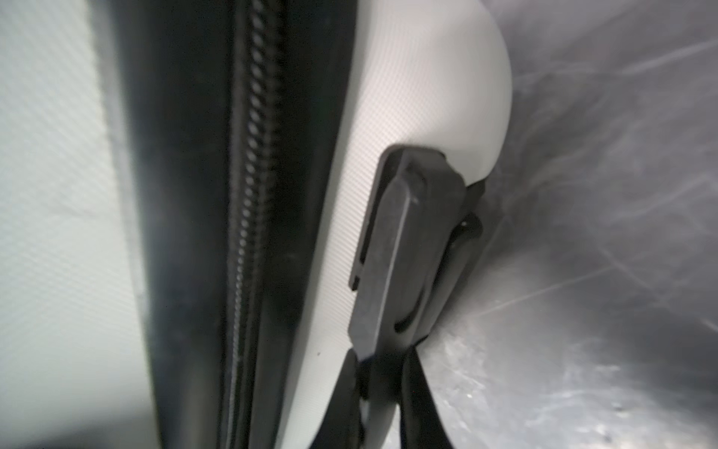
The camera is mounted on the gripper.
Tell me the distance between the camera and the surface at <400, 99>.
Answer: Approximately 63 mm.
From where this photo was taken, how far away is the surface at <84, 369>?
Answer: The depth is 60 mm.
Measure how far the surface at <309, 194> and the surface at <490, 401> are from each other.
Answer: Close to 139 mm.
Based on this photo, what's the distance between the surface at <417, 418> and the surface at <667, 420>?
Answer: It's about 87 mm.
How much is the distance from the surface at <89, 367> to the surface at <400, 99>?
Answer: About 97 mm, straight-line.
